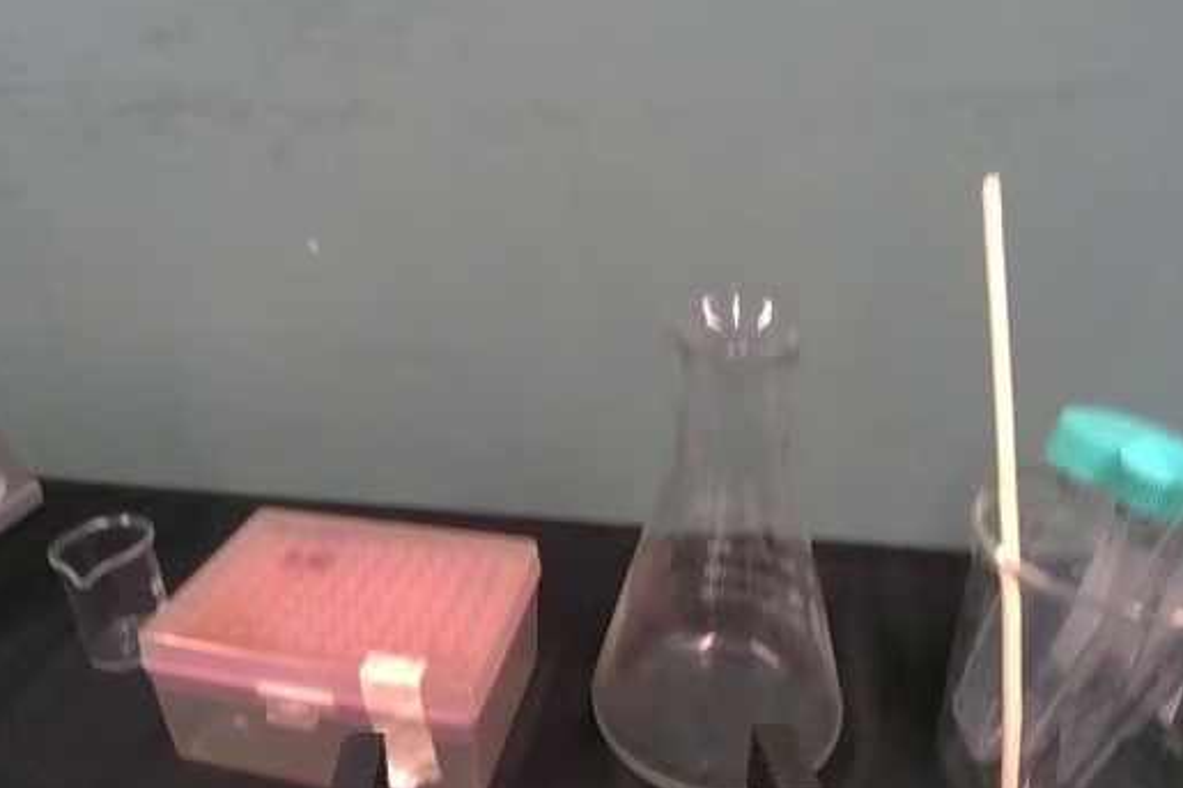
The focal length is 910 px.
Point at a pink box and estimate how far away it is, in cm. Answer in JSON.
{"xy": [348, 639], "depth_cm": 29.0}
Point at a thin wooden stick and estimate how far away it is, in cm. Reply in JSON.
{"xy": [1004, 501], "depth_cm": 25.9}
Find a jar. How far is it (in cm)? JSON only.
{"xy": [1092, 708], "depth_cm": 24.6}
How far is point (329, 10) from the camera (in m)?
0.606
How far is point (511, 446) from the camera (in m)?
0.734
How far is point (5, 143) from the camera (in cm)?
70.7
